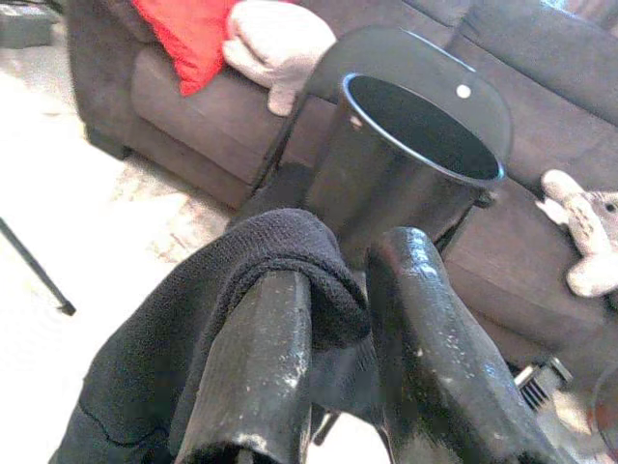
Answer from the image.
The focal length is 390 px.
**Distance of the sofa at column 183, row 107 relative to the spot at column 5, row 278? Answer in centimetres.**
54.7 cm

**Find the real distance, not the image one, between the spot at column 239, row 296 and the black bin at column 405, row 184. Answer in centimetres.**
50.5 cm

